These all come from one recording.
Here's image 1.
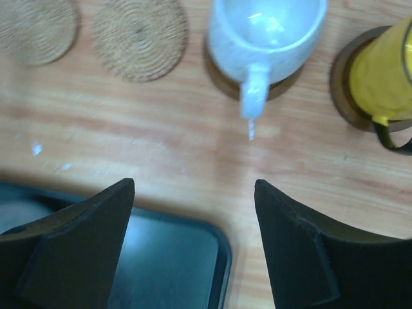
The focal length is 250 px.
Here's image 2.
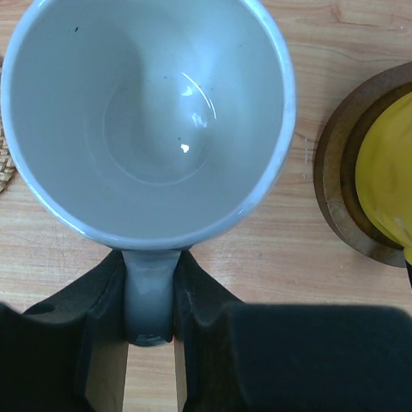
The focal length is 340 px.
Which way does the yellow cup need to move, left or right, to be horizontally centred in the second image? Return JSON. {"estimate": "left"}
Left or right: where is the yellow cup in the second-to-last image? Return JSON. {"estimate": "right"}
